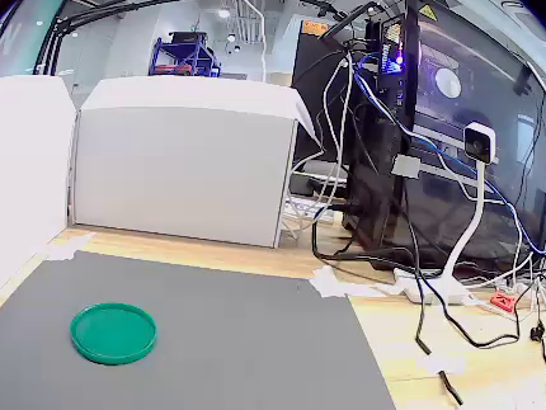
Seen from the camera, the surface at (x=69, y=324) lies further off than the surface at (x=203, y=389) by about 3 centimetres.
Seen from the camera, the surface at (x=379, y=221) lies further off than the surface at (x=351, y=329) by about 18 centimetres.
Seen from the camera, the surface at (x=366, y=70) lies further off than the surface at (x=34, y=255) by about 18 centimetres.
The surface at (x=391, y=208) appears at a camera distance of 49 centimetres.
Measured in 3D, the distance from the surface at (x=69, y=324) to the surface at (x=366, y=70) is 57 centimetres.
